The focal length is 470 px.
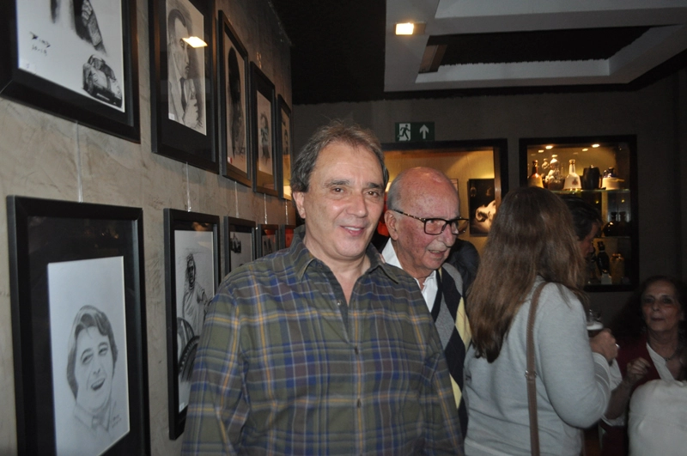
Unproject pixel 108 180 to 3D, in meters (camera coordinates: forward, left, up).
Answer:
(1.02, 0.51, 0.10)

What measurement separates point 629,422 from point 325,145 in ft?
5.00

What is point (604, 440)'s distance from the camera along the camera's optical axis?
2.35m

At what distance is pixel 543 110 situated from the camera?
5.56m

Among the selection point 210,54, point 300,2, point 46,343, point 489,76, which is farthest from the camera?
point 489,76

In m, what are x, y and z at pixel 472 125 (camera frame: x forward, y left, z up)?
(5.62, -1.53, 1.21)

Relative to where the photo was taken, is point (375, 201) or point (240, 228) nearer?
point (375, 201)

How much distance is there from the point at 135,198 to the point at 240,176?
37.2 inches

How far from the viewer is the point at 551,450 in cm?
150

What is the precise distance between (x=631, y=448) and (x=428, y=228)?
109cm

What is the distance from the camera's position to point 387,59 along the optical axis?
163 inches

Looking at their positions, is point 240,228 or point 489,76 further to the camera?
point 489,76

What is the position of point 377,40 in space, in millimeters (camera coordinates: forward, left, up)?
(3746, -268, 1482)

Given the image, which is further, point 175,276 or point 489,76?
point 489,76

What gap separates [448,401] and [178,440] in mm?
815

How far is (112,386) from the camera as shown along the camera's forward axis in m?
0.99

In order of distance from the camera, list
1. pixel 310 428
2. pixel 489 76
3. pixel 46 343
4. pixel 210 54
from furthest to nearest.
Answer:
pixel 489 76, pixel 210 54, pixel 310 428, pixel 46 343

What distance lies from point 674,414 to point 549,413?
51 cm

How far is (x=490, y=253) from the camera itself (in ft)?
5.51

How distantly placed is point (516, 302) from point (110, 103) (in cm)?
128

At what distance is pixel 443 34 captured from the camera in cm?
374

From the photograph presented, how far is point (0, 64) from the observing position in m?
0.68

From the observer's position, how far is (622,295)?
5.51 metres
